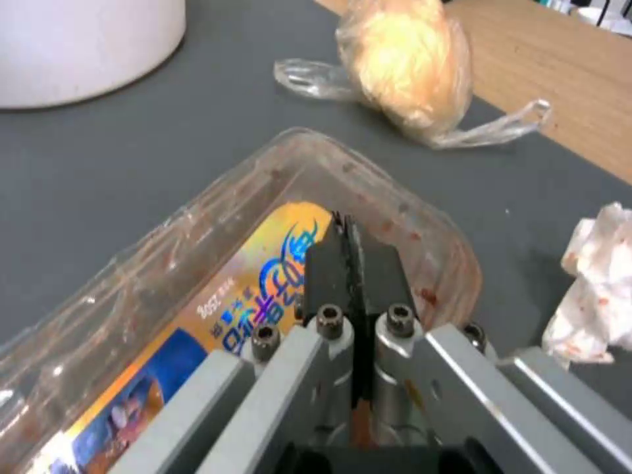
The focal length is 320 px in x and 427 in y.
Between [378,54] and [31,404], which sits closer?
[31,404]

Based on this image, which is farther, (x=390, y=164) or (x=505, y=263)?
(x=390, y=164)

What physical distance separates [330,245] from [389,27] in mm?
140

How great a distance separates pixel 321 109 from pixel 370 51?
5.2cm

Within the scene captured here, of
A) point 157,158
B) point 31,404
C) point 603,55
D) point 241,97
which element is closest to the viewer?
point 31,404

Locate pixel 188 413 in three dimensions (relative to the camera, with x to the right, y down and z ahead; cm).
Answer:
(-2.5, 2.7, 6.4)

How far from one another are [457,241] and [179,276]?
0.491 feet

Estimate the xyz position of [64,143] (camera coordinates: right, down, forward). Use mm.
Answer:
(-168, -46, 213)

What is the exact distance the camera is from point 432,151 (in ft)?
0.74

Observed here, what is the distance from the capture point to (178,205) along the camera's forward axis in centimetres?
18.9

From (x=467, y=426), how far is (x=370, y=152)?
173mm

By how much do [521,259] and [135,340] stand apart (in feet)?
0.66

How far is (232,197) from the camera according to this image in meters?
0.19

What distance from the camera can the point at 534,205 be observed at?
202 mm

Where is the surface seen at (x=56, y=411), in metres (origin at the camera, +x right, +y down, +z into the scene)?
(-0.103, 0.053, 0.127)

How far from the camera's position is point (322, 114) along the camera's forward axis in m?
0.25

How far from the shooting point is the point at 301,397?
0.228 ft

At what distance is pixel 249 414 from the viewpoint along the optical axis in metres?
0.06

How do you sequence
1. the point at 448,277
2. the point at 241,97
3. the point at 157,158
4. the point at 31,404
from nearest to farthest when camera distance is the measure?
the point at 31,404, the point at 448,277, the point at 157,158, the point at 241,97

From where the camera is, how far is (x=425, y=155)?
224 mm

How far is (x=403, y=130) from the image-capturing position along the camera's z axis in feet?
0.74

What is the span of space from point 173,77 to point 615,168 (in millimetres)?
339
